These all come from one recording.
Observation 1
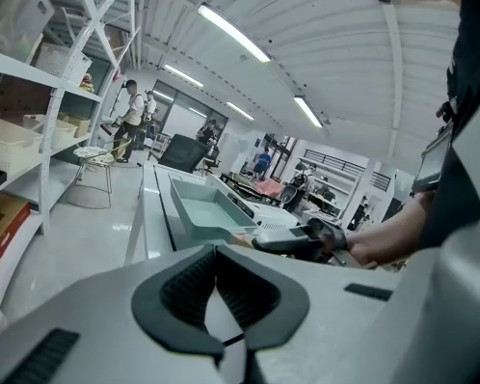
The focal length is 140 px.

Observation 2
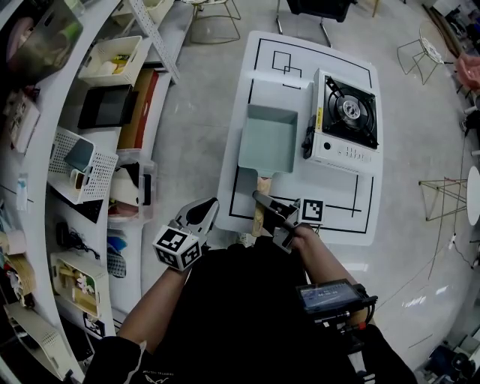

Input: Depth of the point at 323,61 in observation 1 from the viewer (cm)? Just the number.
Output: 163
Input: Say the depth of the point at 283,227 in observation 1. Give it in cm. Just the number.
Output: 52
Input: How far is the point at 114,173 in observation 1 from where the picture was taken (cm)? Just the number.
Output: 180
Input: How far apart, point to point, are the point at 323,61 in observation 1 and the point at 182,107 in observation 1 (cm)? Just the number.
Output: 384
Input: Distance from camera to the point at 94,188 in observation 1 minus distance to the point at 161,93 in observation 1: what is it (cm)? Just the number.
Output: -227
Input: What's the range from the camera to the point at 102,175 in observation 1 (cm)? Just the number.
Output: 153
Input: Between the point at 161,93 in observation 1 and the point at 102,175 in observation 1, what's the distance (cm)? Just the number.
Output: 347
